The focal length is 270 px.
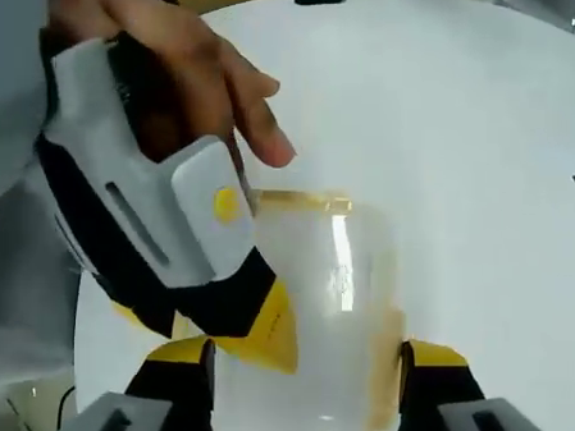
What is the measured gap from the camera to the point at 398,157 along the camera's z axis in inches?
8.90

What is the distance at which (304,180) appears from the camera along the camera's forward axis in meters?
0.237

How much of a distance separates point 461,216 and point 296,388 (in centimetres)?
19.0

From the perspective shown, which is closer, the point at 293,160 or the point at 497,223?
the point at 497,223

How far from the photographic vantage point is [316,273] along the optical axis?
203 mm

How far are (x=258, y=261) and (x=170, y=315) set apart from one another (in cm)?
8.8

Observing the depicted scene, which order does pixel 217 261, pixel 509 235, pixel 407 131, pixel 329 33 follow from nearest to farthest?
pixel 217 261 < pixel 509 235 < pixel 407 131 < pixel 329 33

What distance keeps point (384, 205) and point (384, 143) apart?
0.065 meters

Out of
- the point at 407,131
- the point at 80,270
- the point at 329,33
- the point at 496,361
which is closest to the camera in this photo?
the point at 496,361

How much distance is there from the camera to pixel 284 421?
16.0cm

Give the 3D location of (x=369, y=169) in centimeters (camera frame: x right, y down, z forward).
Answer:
(7.2, -4.1, 22.8)

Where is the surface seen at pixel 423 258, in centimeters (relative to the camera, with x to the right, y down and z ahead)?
(10.4, 3.4, 18.7)

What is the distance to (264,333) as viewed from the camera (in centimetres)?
8.4

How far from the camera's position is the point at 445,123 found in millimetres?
231

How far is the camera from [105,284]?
10.7 centimetres

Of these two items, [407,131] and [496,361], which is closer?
[496,361]

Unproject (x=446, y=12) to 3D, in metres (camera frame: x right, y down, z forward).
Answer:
(0.289, -0.380, 0.327)

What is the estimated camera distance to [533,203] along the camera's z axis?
175 mm

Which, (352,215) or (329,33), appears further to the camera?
(329,33)

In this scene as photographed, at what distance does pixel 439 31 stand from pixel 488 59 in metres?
0.093

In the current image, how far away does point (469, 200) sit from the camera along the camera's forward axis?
7.67 inches

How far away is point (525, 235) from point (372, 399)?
0.189m

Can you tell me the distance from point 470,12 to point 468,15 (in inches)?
1.30
